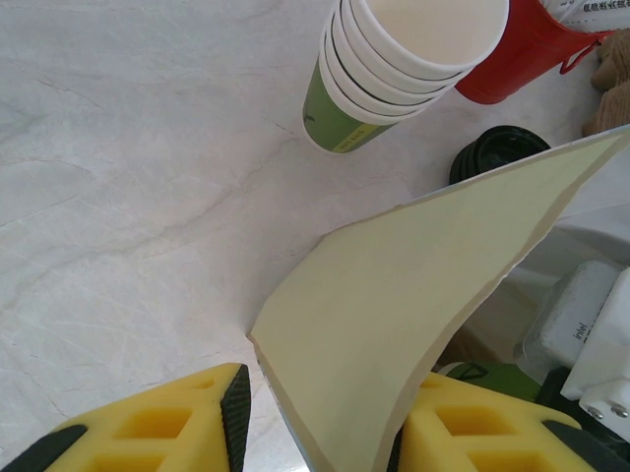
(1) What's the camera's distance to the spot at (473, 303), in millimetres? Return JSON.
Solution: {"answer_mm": 73}
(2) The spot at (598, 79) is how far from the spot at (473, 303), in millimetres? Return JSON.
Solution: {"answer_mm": 519}
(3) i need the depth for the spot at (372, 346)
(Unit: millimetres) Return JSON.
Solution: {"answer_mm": 91}
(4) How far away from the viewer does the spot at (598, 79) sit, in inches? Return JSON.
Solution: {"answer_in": 17.5}
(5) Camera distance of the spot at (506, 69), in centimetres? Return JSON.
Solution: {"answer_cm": 35.3}
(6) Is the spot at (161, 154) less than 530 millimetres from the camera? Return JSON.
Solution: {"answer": true}
